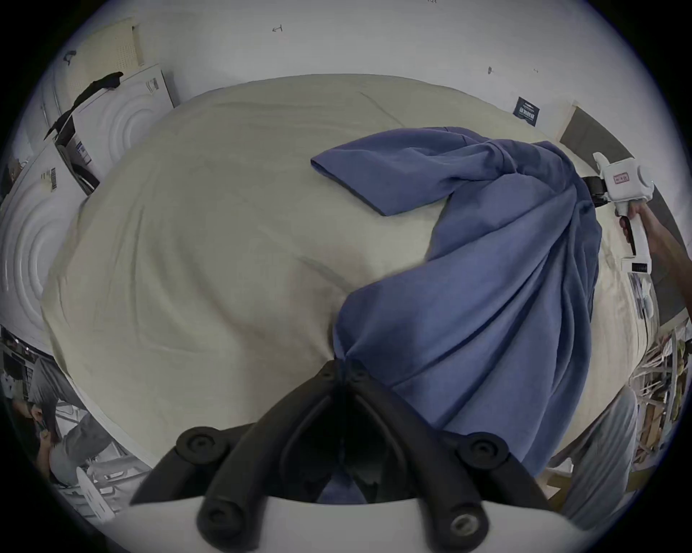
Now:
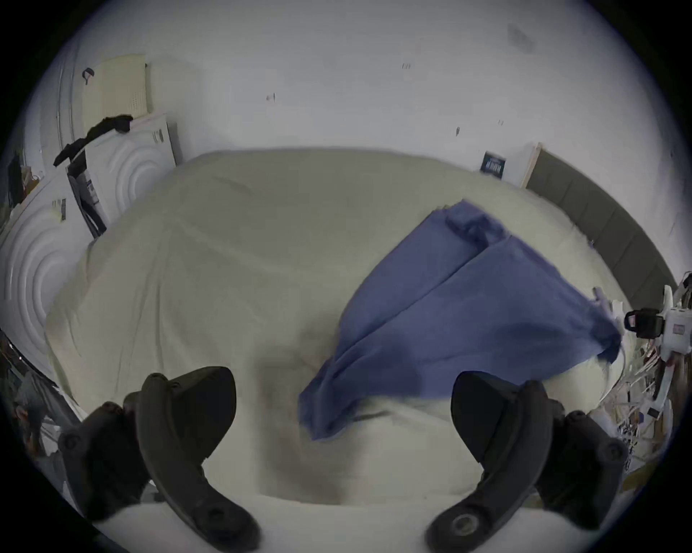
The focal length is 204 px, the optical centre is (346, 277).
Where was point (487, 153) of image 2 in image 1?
[520, 99]
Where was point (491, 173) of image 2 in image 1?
[524, 118]
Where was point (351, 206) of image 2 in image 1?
[385, 113]
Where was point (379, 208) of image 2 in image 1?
[418, 118]
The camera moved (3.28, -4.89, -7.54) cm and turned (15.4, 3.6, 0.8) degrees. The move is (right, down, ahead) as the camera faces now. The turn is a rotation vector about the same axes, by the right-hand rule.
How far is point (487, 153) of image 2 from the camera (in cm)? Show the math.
Same point in image 1: (520, 99)
Lens distortion: too large to triangulate
Depth: about 87.6 cm
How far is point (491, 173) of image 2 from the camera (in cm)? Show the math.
Same point in image 1: (524, 118)
Lens distortion: too large to triangulate
Depth: about 95.8 cm
